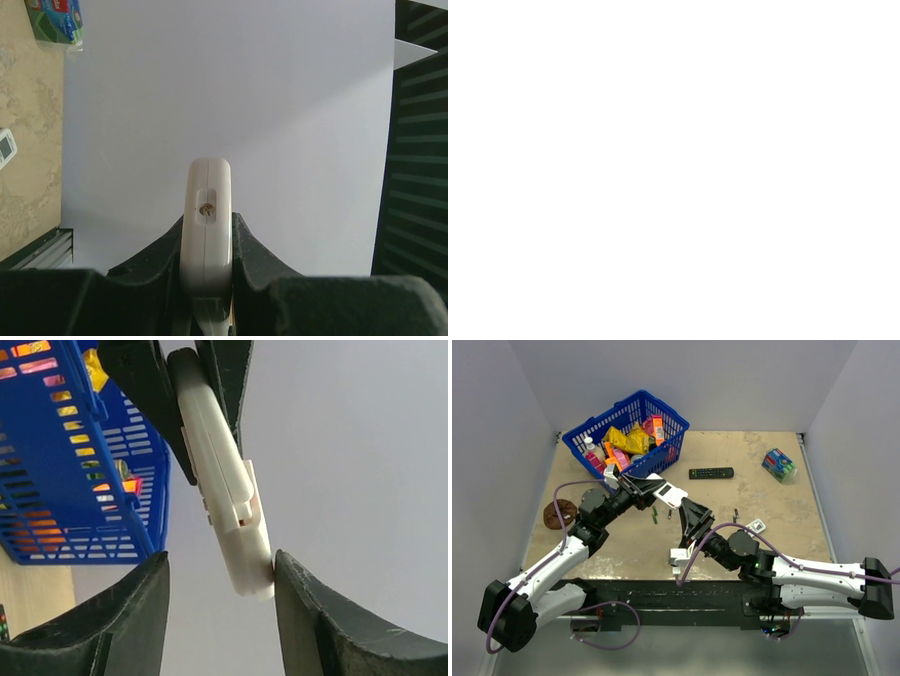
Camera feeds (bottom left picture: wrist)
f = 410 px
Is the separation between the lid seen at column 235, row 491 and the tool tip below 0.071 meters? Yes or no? yes
